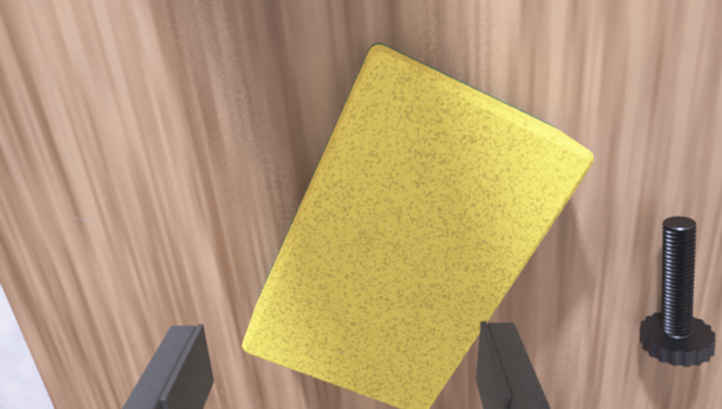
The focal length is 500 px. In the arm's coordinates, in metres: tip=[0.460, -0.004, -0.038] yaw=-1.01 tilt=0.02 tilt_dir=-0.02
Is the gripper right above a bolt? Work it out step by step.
Bolt: pixel (676, 320)
Where the gripper would land: (345, 310)
Offset right in the picture ~ 0.117 m
Offset up in the picture ~ -0.018 m
Picture right, in the arm's axes = (cos(yaw), sin(yaw)) = (cos(-1.01), sin(-1.01)) = (0.532, -0.847)
Picture up, in the arm's axes = (-sin(yaw), cos(yaw)) = (0.847, 0.532)
Move = offset right * picture right + offset up * picture up = 0.117 * (0.532, -0.847) + (-0.018) * (0.847, 0.532) = (0.047, -0.109) m
Goal = tip + move = (0.460, -0.004) + (0.047, -0.109) = (0.507, -0.113) m
Distance to move = sqrt(0.047**2 + (-0.109)**2) = 0.119 m
Lined up (within 0.02 m)? 0.119 >= 0.02, so no
